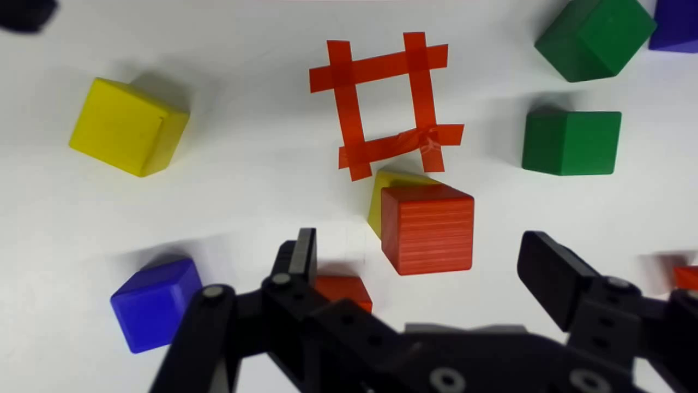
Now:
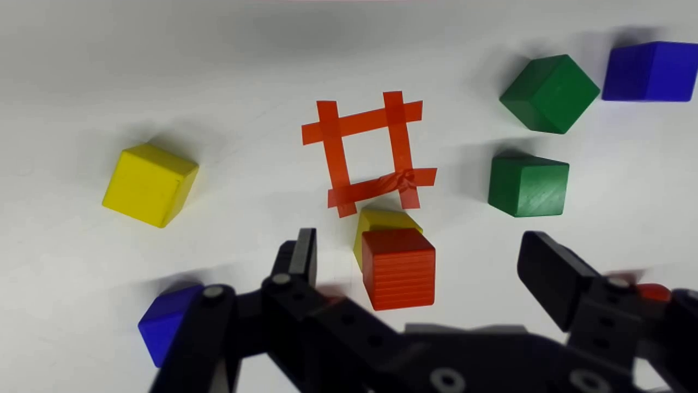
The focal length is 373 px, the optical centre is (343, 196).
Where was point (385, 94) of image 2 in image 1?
[405, 34]
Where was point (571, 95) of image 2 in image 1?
[624, 29]
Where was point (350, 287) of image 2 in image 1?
[364, 264]
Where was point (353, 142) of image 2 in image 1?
[368, 91]
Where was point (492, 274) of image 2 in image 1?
hidden
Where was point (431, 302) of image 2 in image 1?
[468, 267]
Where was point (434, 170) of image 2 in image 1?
[461, 127]
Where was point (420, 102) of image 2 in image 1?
[445, 46]
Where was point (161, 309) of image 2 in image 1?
[141, 282]
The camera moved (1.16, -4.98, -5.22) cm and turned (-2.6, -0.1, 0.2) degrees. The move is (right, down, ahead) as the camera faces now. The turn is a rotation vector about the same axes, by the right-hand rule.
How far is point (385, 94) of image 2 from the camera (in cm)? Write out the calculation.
Match in image 1: (405, 34)
Lens distortion: small
With the camera's turn undone = (405, 34) rotated by (2.6, 0.1, -0.2) degrees = (406, 13)
Parallax in y = 13 - 94 = -81 px
Pixels from centre = 13 - 196 = -183 px
Depth = (focal length × move down - pixels from centre × move ahead) / parallax = (373 × (-4.98) - (-183) × (-5.22)) / (-81) = (-1857.54 - 955.26) / (-81) = -2812.8 / (-81) = 34.7 cm
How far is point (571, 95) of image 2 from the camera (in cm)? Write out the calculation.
Match in image 1: (624, 29)
Lens distortion: small
With the camera's turn undone = (624, 29) rotated by (2.6, 0.1, -0.2) degrees = (631, 7)
Parallax in y = 7 - 95 = -88 px
Pixels from centre = 7 - 196 = -189 px
Depth = (focal length × move down - pixels from centre × move ahead) / parallax = (373 × (-4.98) - (-189) × (-5.22)) / (-88) = (-1857.54 - 986.58) / (-88) = -2844.12 / (-88) = 32.3 cm
